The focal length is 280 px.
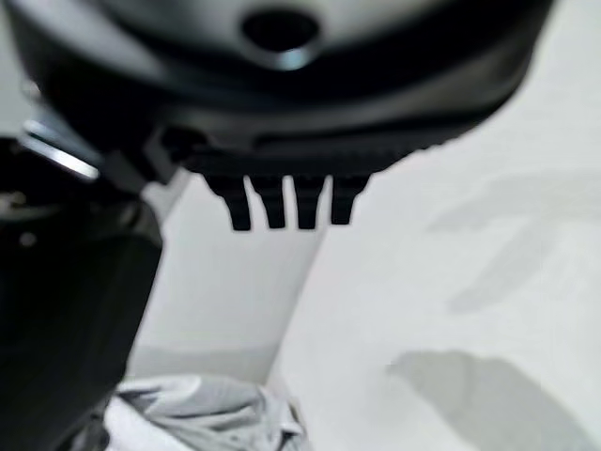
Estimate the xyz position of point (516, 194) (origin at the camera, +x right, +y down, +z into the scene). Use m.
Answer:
(0.241, -0.045, 0.316)

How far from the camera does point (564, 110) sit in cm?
31.4

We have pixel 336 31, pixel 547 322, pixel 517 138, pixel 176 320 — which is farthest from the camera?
pixel 176 320

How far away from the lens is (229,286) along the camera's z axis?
1.897 ft

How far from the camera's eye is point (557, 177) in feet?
0.95

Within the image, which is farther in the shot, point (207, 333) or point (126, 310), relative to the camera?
point (207, 333)

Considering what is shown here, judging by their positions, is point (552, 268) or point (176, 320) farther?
point (176, 320)

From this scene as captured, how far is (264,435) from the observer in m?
0.39

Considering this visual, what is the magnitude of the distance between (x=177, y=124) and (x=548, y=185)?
369 millimetres

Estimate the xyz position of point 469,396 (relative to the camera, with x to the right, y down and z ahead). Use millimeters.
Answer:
(161, 154, 270)

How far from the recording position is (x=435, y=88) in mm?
52

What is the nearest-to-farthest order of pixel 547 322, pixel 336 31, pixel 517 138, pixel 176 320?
pixel 336 31
pixel 547 322
pixel 517 138
pixel 176 320

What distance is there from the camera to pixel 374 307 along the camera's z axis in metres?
0.42

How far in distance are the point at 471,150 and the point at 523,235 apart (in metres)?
0.16

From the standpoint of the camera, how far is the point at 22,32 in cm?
4.4

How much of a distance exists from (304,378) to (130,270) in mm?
498

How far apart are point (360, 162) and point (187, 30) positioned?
0.151 ft

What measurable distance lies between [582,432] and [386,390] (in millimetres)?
179

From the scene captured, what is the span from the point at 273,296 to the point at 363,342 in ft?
0.78

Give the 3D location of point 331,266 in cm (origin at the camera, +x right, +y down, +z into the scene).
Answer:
(6.5, 6.3, 57.2)

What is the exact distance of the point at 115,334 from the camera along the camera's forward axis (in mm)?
63

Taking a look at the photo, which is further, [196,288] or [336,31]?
[196,288]

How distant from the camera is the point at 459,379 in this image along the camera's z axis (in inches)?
11.11
